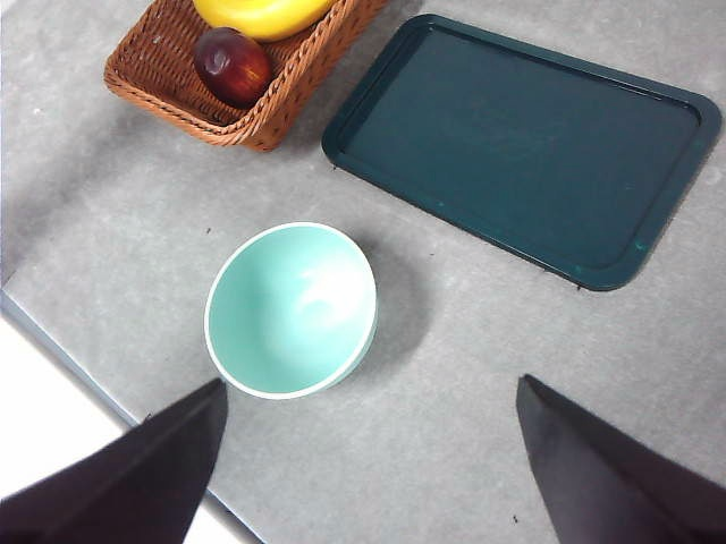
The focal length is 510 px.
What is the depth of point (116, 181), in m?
0.495
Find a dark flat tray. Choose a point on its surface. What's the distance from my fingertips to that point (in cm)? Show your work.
Where the fingertips would meet: pixel (376, 393), depth ~ 12.3 cm
Dark flat tray: pixel (522, 149), depth ~ 38.6 cm
Ahead = object depth - fingertip depth = 38.6 - 12.3 = 26.3 cm
Right of the fingertips ~ 11.2 cm
Down from the fingertips ~ -12.1 cm
Distance = sqrt(ahead**2 + right**2 + down**2) = sqrt(26.3**2 + 11.2**2 + (-12.1)**2) = 31.0 cm
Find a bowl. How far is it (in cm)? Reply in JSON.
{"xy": [292, 309], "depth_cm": 38.7}
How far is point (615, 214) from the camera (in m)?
0.349
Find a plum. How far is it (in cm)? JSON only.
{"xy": [233, 64], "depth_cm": 42.7}
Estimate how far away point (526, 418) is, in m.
0.114
